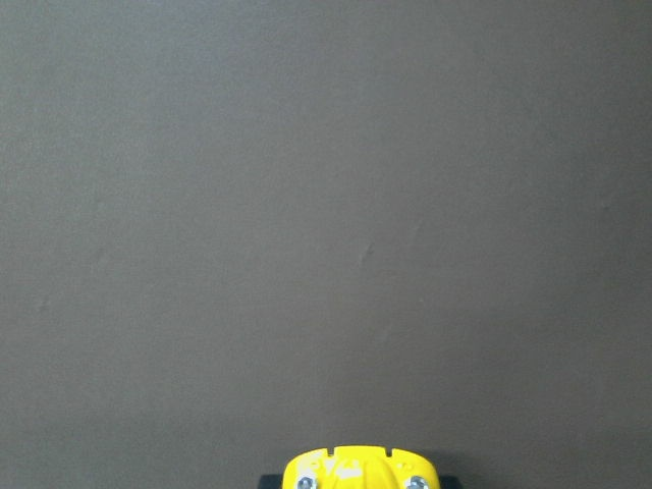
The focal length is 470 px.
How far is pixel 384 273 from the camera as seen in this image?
0.18 meters

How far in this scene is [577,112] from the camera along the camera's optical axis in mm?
183

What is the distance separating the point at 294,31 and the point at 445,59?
0.06 meters

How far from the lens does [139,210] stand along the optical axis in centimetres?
18.4

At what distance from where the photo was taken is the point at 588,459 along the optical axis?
174 millimetres

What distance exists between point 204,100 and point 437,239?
0.348 feet

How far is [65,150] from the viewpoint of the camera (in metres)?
0.19

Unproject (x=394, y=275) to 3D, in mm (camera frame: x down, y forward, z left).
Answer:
(11, 180, -26)

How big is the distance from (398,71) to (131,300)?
0.14 meters

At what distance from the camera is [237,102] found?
186 mm

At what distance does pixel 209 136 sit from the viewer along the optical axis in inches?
7.31

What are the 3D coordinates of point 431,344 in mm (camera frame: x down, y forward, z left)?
(37, 178, -39)

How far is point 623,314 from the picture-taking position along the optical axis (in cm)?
17.7

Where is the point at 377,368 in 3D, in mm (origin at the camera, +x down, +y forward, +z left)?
(45, 178, -19)

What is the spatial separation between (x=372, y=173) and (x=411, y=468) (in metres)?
0.10

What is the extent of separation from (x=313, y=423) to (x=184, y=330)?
6.0 cm

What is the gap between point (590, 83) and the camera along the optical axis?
0.18 metres

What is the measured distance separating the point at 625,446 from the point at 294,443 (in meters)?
0.12
